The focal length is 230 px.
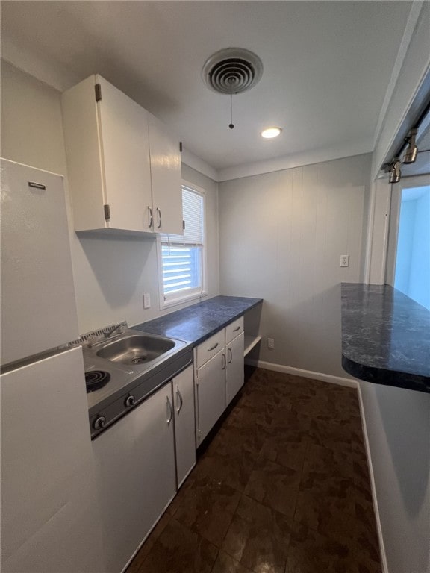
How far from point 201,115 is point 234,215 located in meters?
1.29

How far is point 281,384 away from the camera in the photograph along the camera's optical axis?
2.57 m

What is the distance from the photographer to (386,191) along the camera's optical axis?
2027mm

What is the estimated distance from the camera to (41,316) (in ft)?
2.18

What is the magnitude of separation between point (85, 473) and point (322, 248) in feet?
8.36

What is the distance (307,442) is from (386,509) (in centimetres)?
72

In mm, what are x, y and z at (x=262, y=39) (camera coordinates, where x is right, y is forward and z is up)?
(233, 1110, 1213)

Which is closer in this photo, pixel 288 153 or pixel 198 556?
pixel 198 556

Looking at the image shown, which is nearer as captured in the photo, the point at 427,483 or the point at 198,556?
the point at 427,483

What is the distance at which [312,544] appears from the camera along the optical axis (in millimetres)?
1158

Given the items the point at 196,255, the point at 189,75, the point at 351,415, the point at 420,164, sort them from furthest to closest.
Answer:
the point at 196,255 → the point at 351,415 → the point at 420,164 → the point at 189,75

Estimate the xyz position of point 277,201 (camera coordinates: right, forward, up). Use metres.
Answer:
(0.72, 2.61, 0.98)

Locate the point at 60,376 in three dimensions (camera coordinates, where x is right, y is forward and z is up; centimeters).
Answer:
(-48, 70, -28)

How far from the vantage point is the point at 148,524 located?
118 centimetres

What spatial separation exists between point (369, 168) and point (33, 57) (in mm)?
2629

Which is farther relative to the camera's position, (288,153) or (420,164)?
(288,153)

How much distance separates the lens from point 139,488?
3.62 feet

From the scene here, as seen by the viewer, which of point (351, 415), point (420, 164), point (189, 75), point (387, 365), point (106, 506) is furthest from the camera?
point (351, 415)

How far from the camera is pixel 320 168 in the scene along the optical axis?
7.75ft

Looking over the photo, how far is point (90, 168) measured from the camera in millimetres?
1244

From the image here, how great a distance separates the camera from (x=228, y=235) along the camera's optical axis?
9.75ft

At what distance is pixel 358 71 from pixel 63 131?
1740 mm

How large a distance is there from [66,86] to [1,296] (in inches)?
55.4
